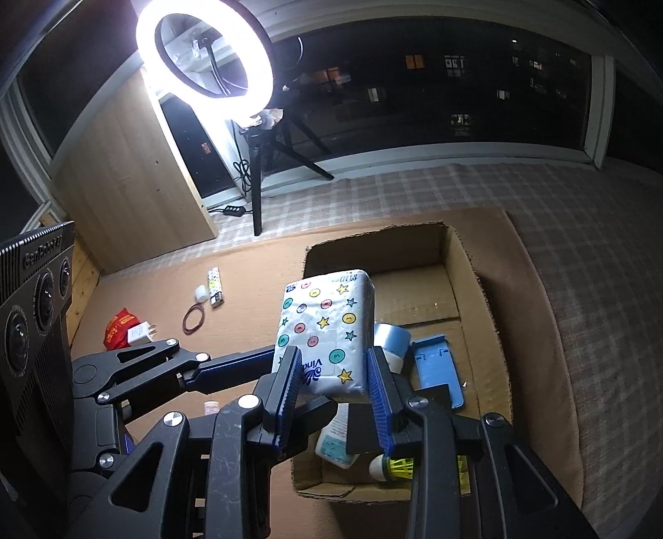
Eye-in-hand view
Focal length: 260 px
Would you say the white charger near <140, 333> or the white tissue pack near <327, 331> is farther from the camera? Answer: The white charger
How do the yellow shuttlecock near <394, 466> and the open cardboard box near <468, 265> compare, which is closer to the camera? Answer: The yellow shuttlecock
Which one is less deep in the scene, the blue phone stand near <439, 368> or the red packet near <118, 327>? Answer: The blue phone stand
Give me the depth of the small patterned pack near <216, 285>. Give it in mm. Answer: Around 388 mm
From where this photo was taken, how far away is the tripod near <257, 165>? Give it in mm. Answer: Around 390 mm
